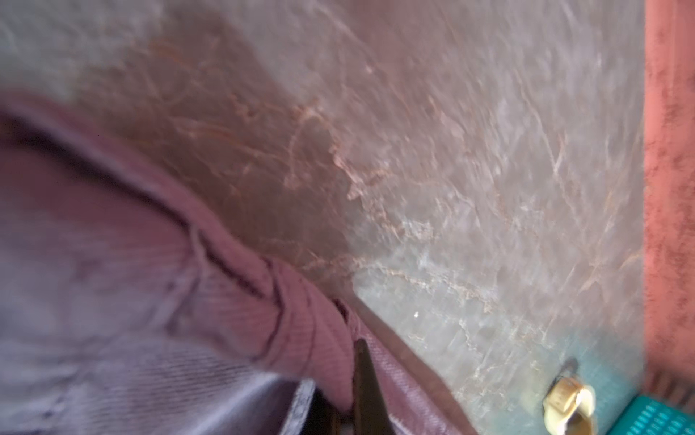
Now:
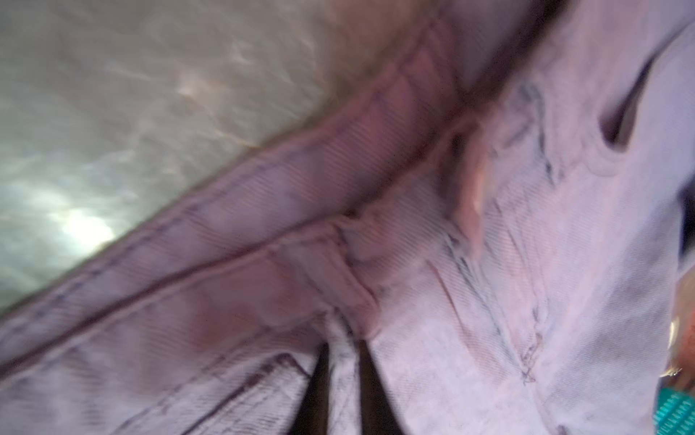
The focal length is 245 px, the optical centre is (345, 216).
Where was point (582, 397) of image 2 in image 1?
out of view
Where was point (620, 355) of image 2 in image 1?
out of view
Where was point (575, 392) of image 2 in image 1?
out of view
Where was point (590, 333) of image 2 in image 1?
out of view
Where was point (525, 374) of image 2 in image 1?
out of view
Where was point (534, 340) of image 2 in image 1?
out of view
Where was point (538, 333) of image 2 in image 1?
out of view
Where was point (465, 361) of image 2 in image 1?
out of view
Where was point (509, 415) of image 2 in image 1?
out of view
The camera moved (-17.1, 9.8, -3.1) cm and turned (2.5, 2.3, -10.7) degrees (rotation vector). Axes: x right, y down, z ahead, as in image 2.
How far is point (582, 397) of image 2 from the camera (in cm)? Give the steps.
In image 1: out of view, so can't triangulate
Depth by eye ~ 17.3 cm
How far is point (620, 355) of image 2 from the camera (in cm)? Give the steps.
In image 1: out of view, so can't triangulate
Depth by eye ~ 16.6 cm
